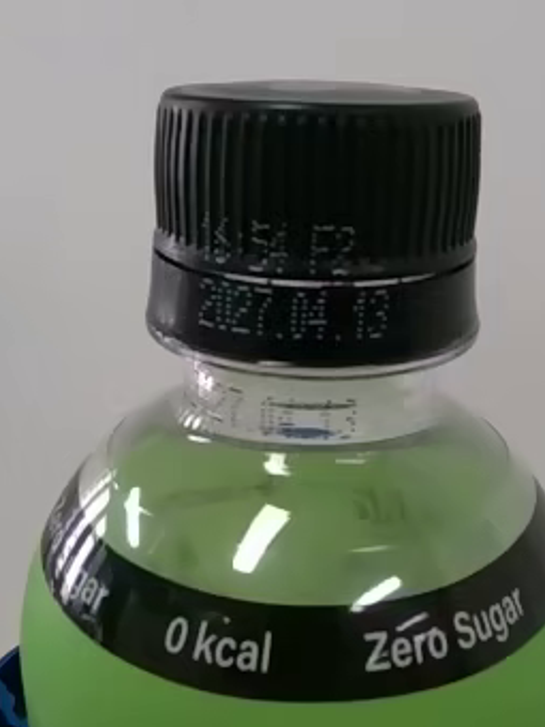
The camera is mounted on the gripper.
- point (148,13) z distance from camera: 457 mm
- measured depth of point (496,225): 375 mm
- depth of point (135,317): 517 mm
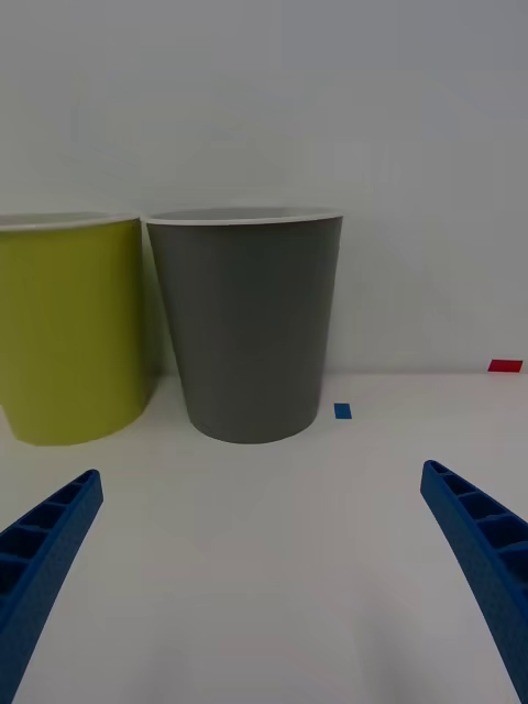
- point (228,98) z distance from camera: 469 mm
- measured depth of point (270,429): 453 mm
- depth of point (433,90): 462 mm
